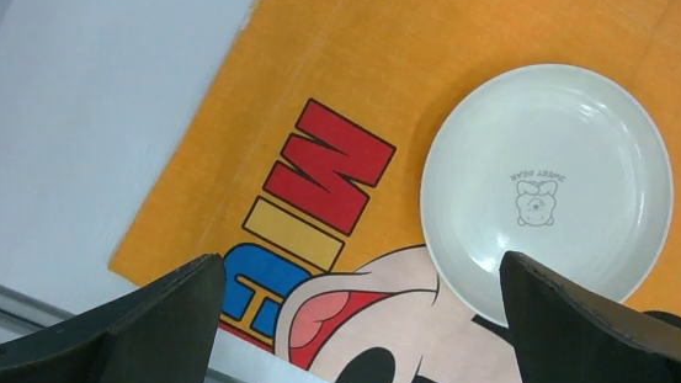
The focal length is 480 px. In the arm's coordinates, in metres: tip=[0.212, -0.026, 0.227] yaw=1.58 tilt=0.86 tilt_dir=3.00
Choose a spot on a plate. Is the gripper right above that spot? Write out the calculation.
Plate: pixel (547, 165)
Spot straight below the gripper: (319, 222)
Gap right in the image ≈ 0.177 m
Gap up in the image ≈ 0.041 m
Image right, in the arm's axes = (cos(yaw), sin(yaw)) = (cos(1.58), sin(1.58)) = (-0.009, 1.000)
Image up, in the arm's axes = (-sin(yaw), cos(yaw)) = (-1.000, -0.009)
Move = gap right × image right + gap up × image up = 0.177 × (-0.009, 1.000) + 0.041 × (-1.000, -0.009) = (-0.043, 0.177) m
New position = tip + move = (0.212, -0.026) + (-0.043, 0.177) = (0.169, 0.151) m
Distance to move = √((-0.043)² + 0.177²) = 0.182 m
Lined up (within 0.02 m)? 0.182 ≥ 0.02, so no
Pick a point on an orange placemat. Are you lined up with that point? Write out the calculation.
Orange placemat: pixel (394, 9)
Spot straight below the gripper: (319, 222)
Gap right in the image ≈ 0.056 m
Gap up in the image ≈ 0.157 m
Image right, in the arm's axes = (cos(yaw), sin(yaw)) = (cos(1.58), sin(1.58)) = (-0.009, 1.000)
Image up, in the arm's axes = (-sin(yaw), cos(yaw)) = (-1.000, -0.009)
Move = gap right × image right + gap up × image up = 0.056 × (-0.009, 1.000) + 0.157 × (-1.000, -0.009) = (-0.158, 0.055) m
New position = tip + move = (0.212, -0.026) + (-0.158, 0.055) = (0.054, 0.029) m
Distance to move = √((-0.158)² + 0.055²) = 0.167 m
Lined up (within 0.02 m)? 0.167 ≥ 0.02, so no
